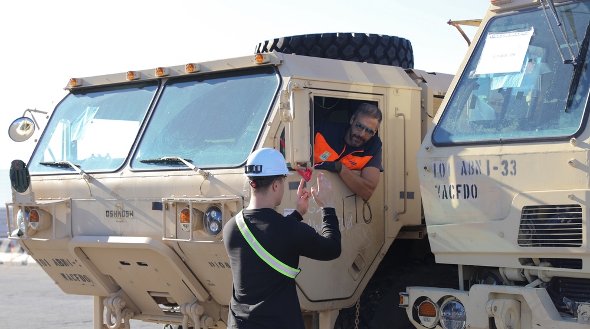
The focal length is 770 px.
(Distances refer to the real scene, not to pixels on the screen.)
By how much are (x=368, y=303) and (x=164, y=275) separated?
1583 millimetres

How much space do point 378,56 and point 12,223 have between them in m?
3.48

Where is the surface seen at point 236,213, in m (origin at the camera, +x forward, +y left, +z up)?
(5.24, 0.39, -0.33)

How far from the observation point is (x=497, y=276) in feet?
15.7

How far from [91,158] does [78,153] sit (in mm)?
202

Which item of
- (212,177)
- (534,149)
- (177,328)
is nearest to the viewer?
(534,149)

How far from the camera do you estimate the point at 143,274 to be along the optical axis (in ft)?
19.7

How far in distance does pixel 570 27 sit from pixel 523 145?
78cm

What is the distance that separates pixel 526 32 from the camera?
4.85m

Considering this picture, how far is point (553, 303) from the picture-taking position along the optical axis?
4.47 meters

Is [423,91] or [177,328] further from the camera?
[177,328]

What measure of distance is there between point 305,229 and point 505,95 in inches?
64.0

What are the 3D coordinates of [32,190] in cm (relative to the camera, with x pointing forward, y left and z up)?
(630, 215, -21)

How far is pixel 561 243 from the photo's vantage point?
4348 mm

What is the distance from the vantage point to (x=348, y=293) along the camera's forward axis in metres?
5.78

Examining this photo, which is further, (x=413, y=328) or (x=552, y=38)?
(x=413, y=328)

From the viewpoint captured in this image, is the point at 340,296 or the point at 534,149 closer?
the point at 534,149

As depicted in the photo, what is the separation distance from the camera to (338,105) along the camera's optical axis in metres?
6.63

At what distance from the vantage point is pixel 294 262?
4.15m

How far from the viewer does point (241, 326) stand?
411 centimetres

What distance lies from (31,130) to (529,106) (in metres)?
4.42

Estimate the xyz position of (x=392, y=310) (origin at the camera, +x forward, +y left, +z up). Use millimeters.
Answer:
(5910, -743, -1117)

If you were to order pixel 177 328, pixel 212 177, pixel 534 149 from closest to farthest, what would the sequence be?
pixel 534 149, pixel 212 177, pixel 177 328
